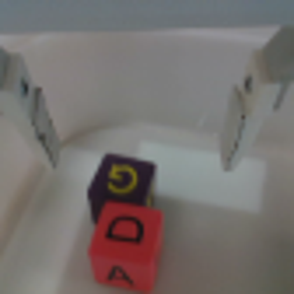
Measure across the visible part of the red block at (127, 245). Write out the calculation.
Actual span ≈ 3.5 cm
Endpoints: (94, 240), (159, 251)
Apparent span = √((159 - 94)² + (251 - 240)²) = 66 px
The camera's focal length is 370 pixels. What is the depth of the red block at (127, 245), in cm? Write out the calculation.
Distance = focal length × actual span / apparent span = 370 × 3.5 / 66 = 19.6 cm
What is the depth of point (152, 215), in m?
0.207
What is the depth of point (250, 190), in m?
0.265
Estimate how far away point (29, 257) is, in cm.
22.9
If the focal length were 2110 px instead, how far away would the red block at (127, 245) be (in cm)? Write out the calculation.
Distance = focal length × actual span / apparent span = 2110 × 3.5 / 66 = 111.9 cm
